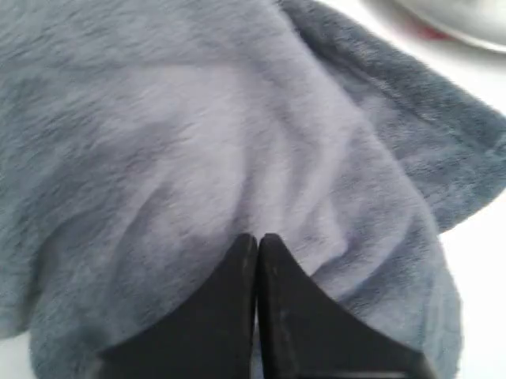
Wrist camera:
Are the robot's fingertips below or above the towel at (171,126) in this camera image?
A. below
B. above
A
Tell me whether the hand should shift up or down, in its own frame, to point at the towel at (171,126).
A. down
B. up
B
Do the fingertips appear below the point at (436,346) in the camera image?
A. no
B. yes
A
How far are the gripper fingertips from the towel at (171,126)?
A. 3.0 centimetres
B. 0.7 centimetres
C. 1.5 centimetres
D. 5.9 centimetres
D
